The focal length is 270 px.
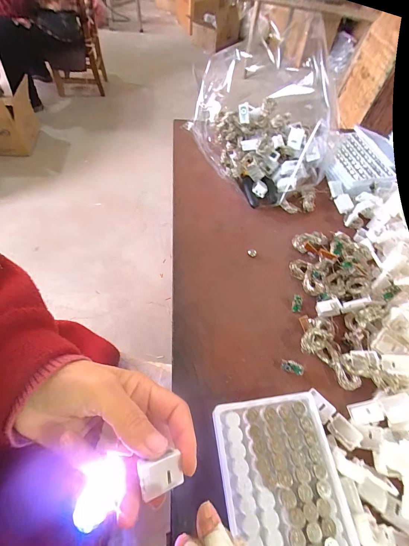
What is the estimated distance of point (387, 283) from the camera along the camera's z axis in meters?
0.342

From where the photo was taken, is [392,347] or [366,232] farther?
[366,232]

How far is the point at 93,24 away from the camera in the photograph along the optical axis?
1693mm

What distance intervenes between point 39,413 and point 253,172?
398mm

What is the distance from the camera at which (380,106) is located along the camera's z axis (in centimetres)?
100.9

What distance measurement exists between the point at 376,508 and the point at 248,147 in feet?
1.464

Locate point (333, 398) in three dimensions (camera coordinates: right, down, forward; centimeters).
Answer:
(13.5, 13.1, 28.1)

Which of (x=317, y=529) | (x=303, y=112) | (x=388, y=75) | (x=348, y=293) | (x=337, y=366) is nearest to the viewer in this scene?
(x=317, y=529)

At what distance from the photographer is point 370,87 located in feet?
3.309

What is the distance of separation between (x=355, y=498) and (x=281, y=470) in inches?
2.61

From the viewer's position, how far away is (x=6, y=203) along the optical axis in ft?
4.514

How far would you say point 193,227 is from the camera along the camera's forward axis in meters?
0.389

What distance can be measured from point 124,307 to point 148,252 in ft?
1.000

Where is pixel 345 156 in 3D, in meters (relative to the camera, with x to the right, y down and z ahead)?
(0.240, -0.197, 0.457)

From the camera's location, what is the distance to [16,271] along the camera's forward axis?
0.257 metres

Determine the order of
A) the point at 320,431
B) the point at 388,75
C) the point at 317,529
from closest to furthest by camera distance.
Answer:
the point at 317,529
the point at 320,431
the point at 388,75

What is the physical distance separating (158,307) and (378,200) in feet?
2.794

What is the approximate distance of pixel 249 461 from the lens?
0.226 meters

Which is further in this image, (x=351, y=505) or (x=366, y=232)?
(x=366, y=232)

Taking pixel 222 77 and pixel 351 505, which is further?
pixel 222 77

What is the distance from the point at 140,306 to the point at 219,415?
0.867 metres

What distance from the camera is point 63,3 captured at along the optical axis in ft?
4.864

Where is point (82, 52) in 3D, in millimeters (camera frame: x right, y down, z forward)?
(-760, -1366, 1674)
